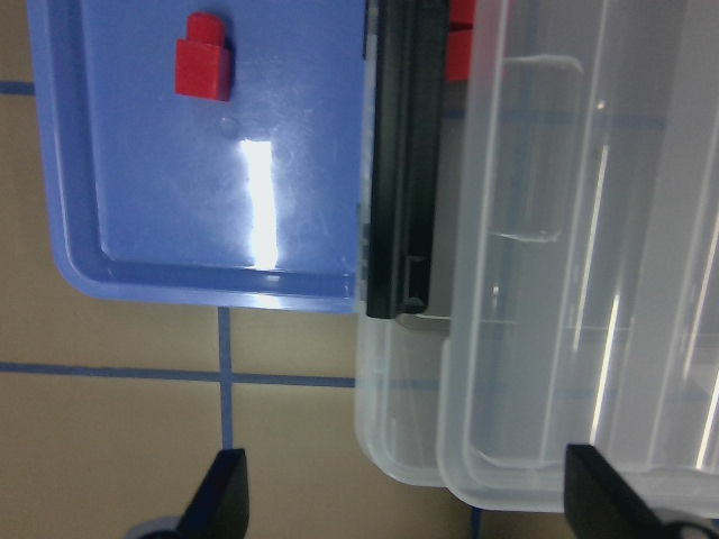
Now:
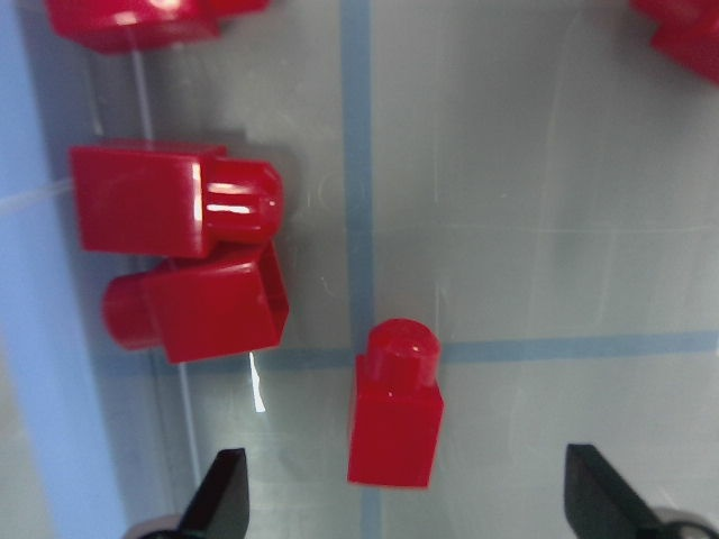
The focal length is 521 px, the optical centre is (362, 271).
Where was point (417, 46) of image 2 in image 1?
out of view
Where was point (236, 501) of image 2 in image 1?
on the gripper
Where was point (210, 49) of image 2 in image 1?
out of view
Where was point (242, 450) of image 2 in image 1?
on the gripper
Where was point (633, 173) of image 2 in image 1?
out of view
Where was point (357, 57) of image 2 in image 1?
out of view
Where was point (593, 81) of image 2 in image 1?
out of view
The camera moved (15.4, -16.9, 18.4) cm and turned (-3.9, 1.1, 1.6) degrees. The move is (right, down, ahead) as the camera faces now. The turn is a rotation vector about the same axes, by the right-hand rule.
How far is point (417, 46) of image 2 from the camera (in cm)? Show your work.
In image 1: out of view, so can't triangulate
Estimated depth ≈ 17.5 cm
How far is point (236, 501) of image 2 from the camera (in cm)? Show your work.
In image 1: it moves with the camera, so can't triangulate
Estimated depth ≈ 13.3 cm
